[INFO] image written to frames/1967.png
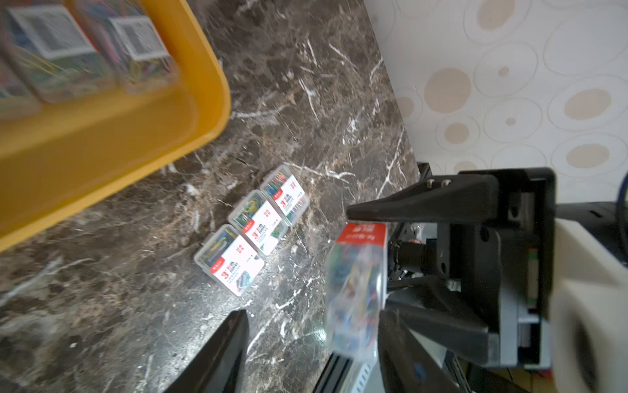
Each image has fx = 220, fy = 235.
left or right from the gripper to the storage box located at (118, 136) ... left
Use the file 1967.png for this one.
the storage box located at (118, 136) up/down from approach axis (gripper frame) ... up by 4.2 cm
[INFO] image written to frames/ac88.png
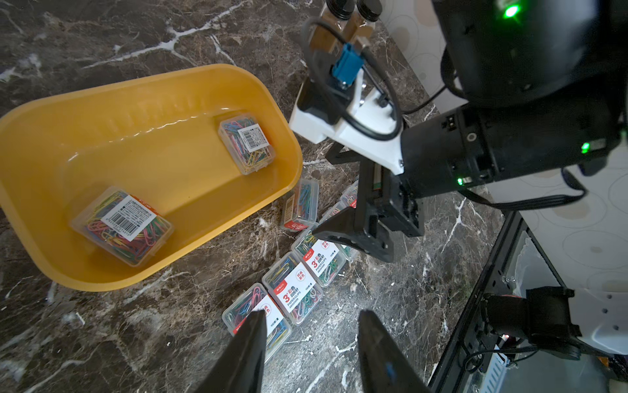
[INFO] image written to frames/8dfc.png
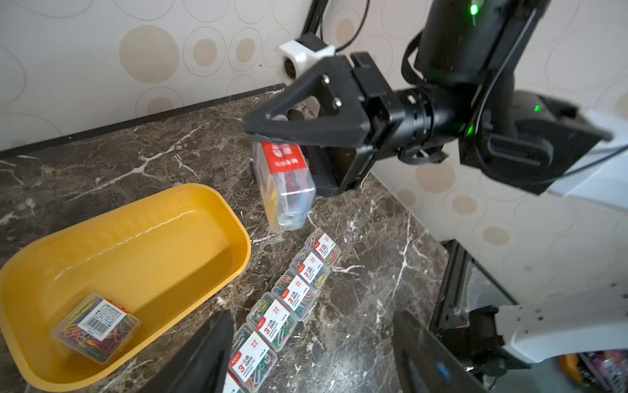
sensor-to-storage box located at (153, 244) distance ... 34.5 cm
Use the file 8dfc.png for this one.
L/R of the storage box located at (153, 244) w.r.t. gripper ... left
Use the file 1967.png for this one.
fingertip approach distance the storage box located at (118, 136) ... 14.4 cm
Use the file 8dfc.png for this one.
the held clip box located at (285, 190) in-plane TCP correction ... left by 1.6 cm / up by 3.0 cm
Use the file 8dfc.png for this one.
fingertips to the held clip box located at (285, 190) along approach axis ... 5.9 cm
